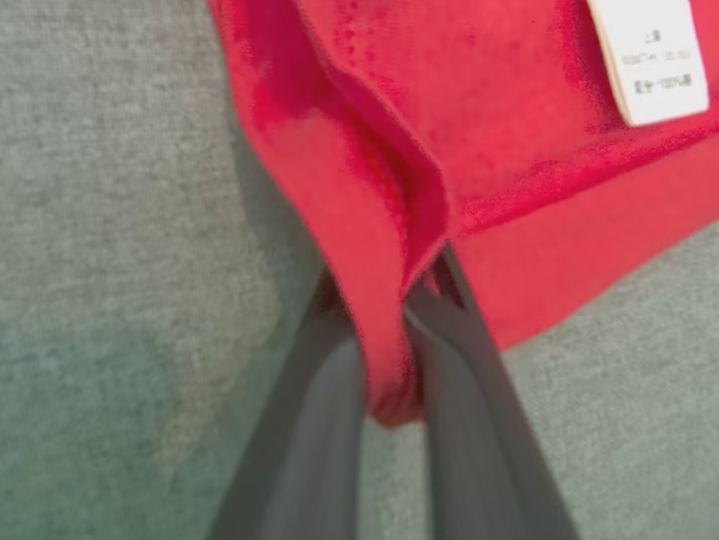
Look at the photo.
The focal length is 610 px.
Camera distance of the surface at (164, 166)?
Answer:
0.088 m
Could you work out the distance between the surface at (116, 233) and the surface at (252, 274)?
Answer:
0.021 m
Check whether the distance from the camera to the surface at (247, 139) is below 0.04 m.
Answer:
nope
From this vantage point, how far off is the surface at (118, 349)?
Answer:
0.088 m
